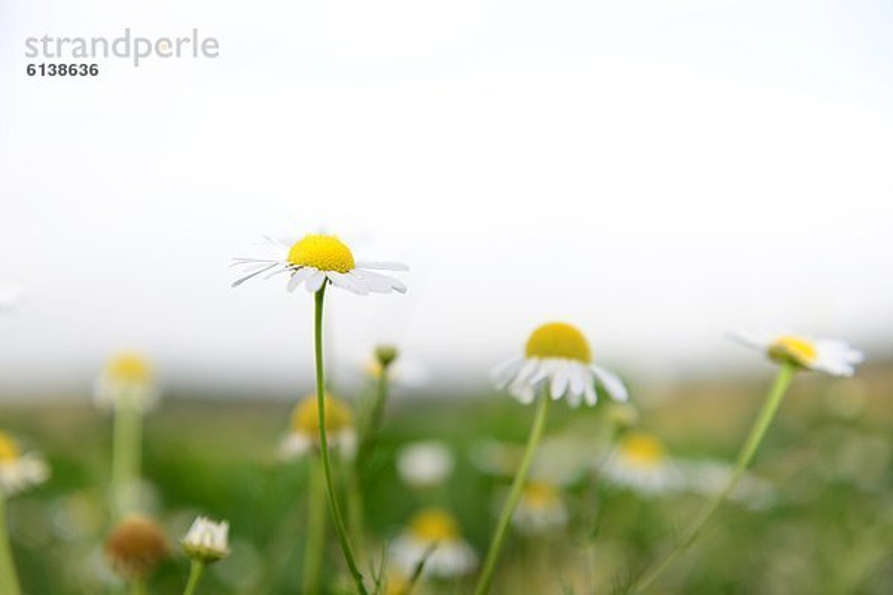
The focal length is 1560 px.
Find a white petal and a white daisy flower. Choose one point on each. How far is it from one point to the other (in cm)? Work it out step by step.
White petal: at (381, 265), depth ≈ 19.5 cm
White daisy flower: at (322, 267), depth ≈ 19.4 cm
Gap across the image ≈ 0.7 cm
Depth gap = 19.5 − 19.4 = 0.1 cm
Total distance = √(gap across the image² + depth gap²) = √(0.7² + 0.1²) = 0.7 cm
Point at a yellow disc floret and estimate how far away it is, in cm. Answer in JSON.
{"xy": [558, 342], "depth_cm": 21.3}
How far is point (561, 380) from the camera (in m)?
0.204
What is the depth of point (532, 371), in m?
0.209
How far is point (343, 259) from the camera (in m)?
0.196
